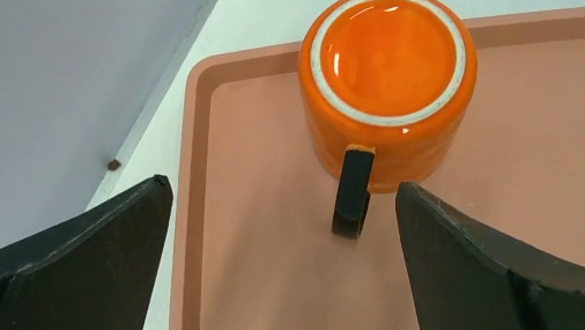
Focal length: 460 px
| the orange mug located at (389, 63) offset left or right of the gripper | right by 4.6 cm |
| jaw tip to the tray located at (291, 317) distance | 13.4 cm |
| the orange mug approach depth from the gripper tips | 7.8 cm |
